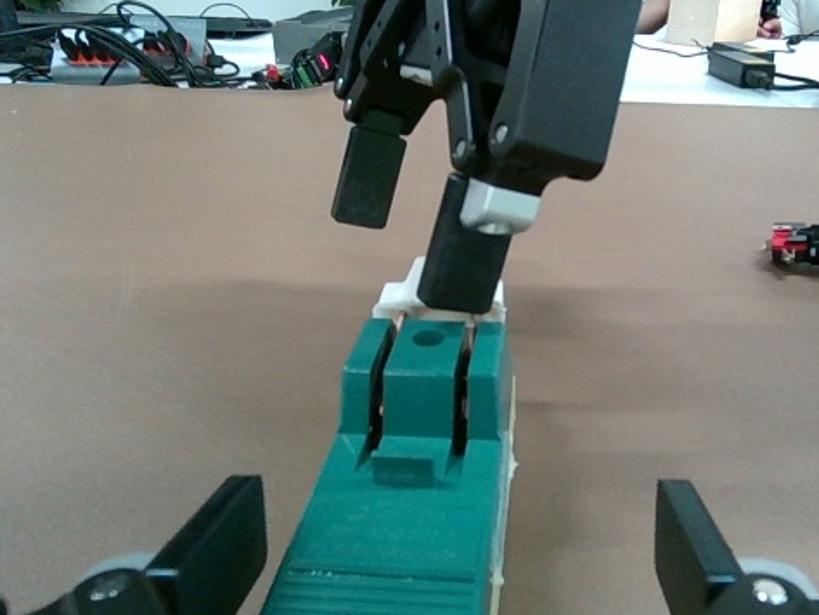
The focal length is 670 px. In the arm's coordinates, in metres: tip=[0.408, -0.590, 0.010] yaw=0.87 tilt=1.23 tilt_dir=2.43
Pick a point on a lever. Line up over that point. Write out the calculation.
Lever: pixel (407, 298)
Spot straight below the gripper: (460, 517)
Error right in the image ≈ -0.018 m
Error up in the image ≈ 0.053 m
Image right, in the arm's axes = (cos(yaw), sin(yaw)) = (cos(0.87), sin(0.87)) = (0.645, 0.764)
Image up, in the arm's axes = (-sin(yaw), cos(yaw)) = (-0.764, 0.645)
Move = error right × image right + error up × image up = -0.018 × (0.645, 0.764) + 0.053 × (-0.764, 0.645) = (-0.052, 0.020) m
New position = tip + move = (0.408, -0.590) + (-0.052, 0.020) = (0.356, -0.570) m
Distance to move = √((-0.052)² + 0.020²) = 0.056 m
Lined up before moving (within 0.02 m)? 0.056 ≥ 0.02, so no
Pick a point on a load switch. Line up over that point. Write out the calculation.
Load switch: pixel (397, 560)
Spot straight below the gripper: (460, 517)
Error right in the image ≈ -0.011 m
Error up in the image ≈ -0.024 m
Image right, in the arm's axes = (cos(yaw), sin(yaw)) = (cos(0.87), sin(0.87)) = (0.645, 0.764)
Image up, in the arm's axes = (-sin(yaw), cos(yaw)) = (-0.764, 0.645)
Move = error right × image right + error up × image up = -0.011 × (0.645, 0.764) + (-0.024) × (-0.764, 0.645) = (0.011, -0.024) m
New position = tip + move = (0.408, -0.590) + (0.011, -0.024) = (0.419, -0.614) m
Distance to move = √(0.011² + (-0.024)²) = 0.026 m
Lined up before moving (within 0.02 m)? 0.026 ≥ 0.02, so no
